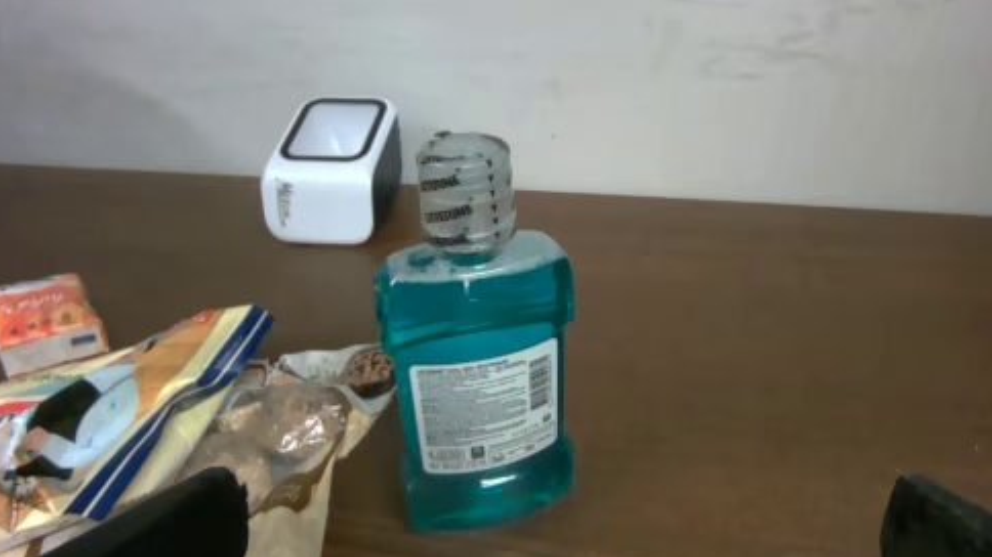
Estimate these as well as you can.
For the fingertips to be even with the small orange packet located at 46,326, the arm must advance 25.8 centimeters.
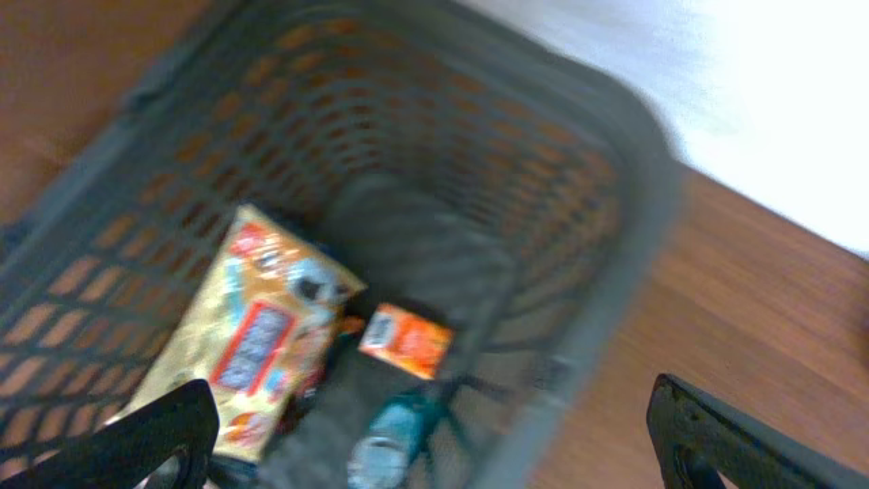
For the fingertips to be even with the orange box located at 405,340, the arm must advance 27.4 centimeters.
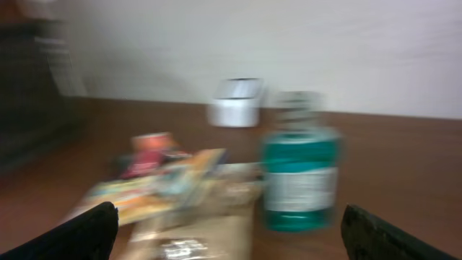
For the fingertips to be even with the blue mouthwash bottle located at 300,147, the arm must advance 13.4 centimeters.
